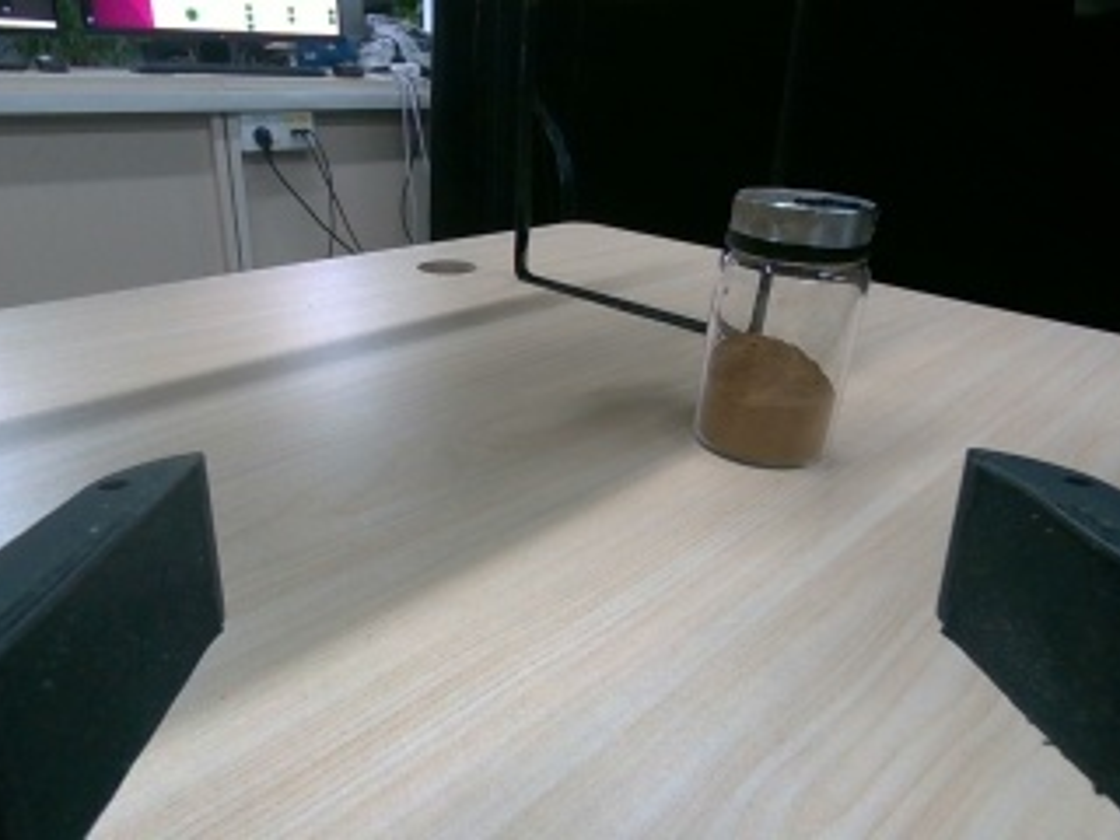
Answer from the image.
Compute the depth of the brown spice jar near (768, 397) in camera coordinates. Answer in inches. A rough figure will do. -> Somewhere near 12 in.
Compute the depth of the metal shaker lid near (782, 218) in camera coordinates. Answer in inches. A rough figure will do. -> Somewhere near 11 in.
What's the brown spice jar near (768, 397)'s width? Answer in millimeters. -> It measures about 51 mm.
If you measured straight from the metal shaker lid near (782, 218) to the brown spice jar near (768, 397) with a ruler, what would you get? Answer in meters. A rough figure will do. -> Around 0.07 m.
